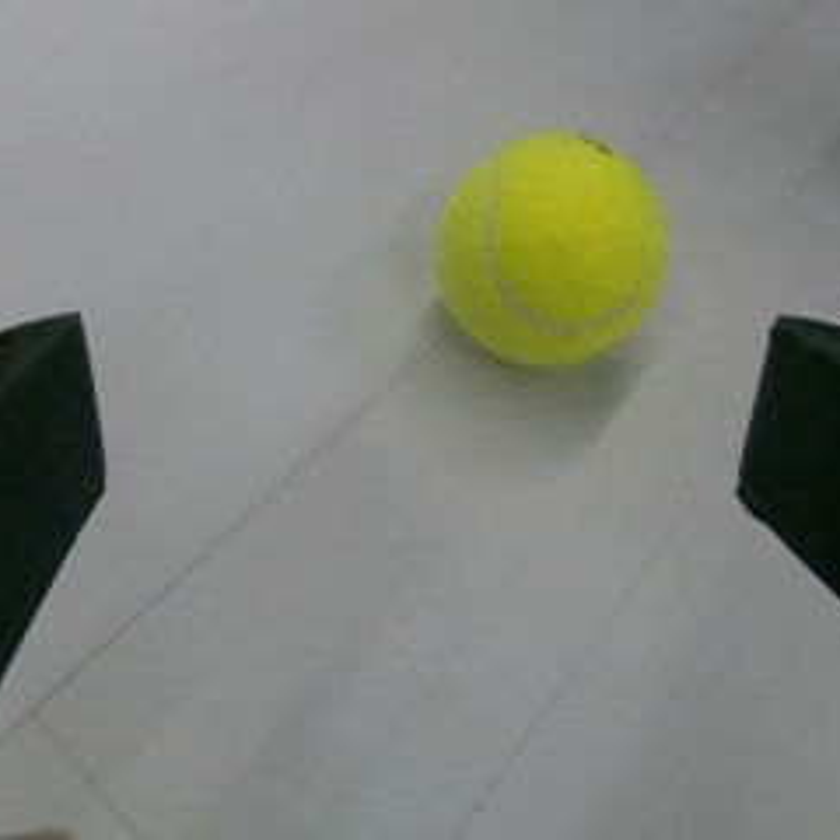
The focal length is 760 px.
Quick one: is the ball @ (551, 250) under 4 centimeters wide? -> no
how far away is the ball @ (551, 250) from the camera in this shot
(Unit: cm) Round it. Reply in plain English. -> 20 centimeters from the camera.
